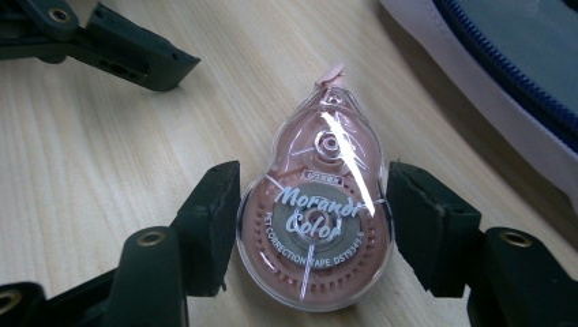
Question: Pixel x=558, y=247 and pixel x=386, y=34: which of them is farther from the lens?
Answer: Pixel x=386, y=34 is farther.

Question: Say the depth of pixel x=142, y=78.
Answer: Roughly 121 millimeters.

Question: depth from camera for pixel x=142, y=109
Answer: I'd say 134 millimeters.

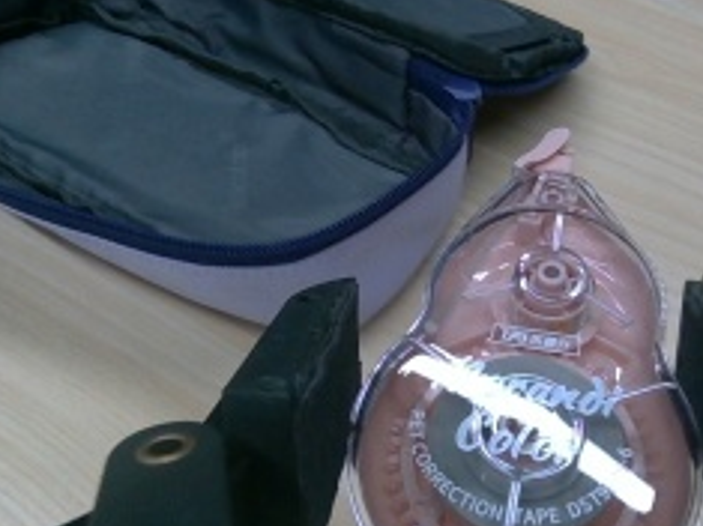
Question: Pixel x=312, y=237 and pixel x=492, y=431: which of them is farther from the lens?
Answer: Pixel x=312, y=237 is farther.

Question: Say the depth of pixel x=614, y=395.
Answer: Roughly 81 millimeters.

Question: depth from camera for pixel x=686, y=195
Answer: I'd say 245 millimeters.

